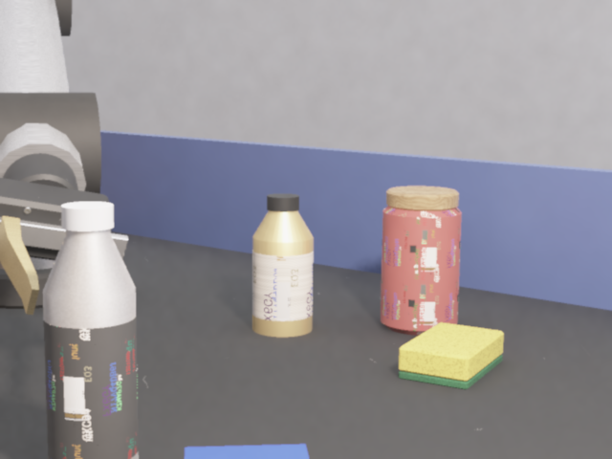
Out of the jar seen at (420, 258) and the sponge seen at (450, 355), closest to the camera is the sponge.
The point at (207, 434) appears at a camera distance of 28.2 inches.
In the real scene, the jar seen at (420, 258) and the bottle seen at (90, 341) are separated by 16.4 inches, point to point.
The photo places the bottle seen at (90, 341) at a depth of 23.9 inches.
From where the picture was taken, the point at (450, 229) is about 37.7 inches away.
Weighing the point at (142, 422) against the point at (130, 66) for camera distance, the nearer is the point at (142, 422).
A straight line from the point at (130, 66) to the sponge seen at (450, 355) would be 137.2 inches long.
